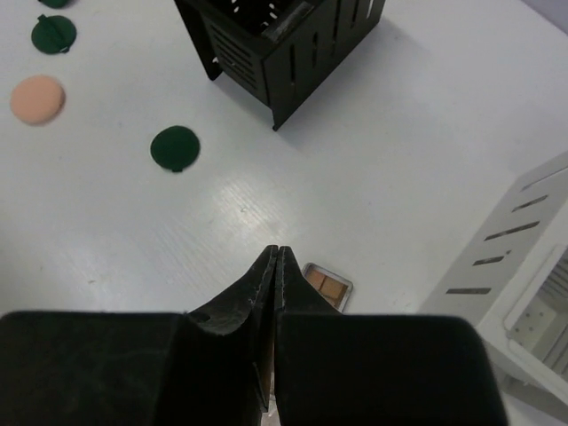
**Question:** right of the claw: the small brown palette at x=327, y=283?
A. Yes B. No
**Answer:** A.

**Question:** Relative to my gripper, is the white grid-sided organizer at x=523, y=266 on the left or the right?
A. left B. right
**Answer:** B.

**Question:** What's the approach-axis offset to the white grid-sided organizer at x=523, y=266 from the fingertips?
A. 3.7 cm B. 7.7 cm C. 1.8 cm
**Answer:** A.

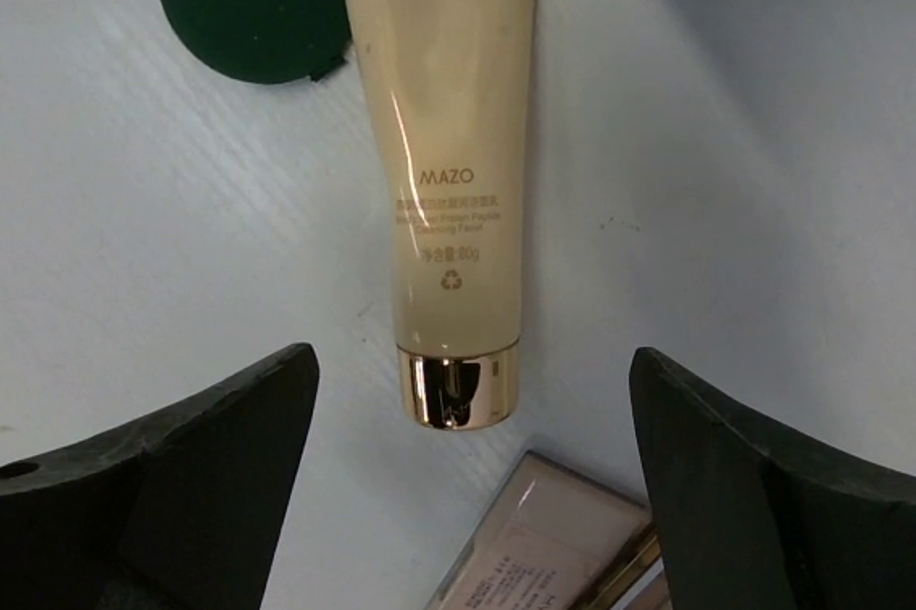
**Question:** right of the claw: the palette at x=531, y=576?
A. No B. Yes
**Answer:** B.

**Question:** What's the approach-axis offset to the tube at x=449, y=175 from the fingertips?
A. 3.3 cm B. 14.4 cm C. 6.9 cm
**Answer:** A.

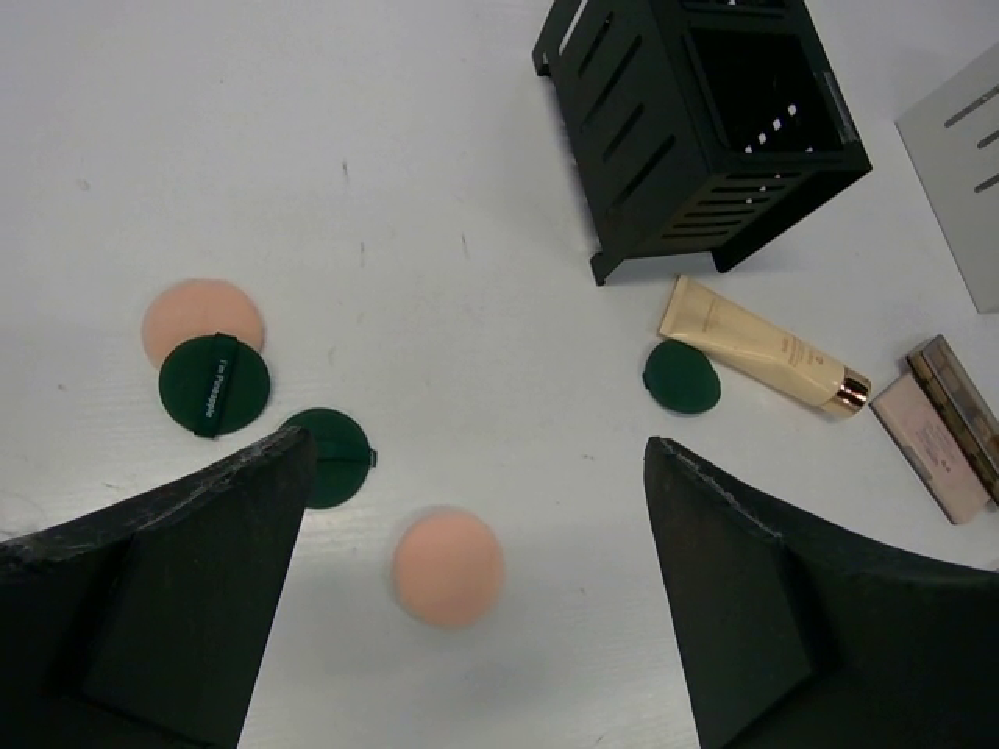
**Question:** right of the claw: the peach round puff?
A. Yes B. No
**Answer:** B.

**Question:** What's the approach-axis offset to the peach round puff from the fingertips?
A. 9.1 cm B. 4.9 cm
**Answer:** B.

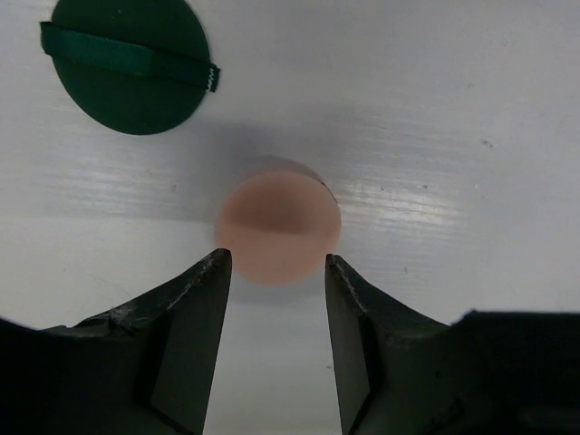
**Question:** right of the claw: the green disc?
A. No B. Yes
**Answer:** A.

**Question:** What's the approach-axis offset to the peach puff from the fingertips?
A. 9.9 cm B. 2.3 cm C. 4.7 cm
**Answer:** B.

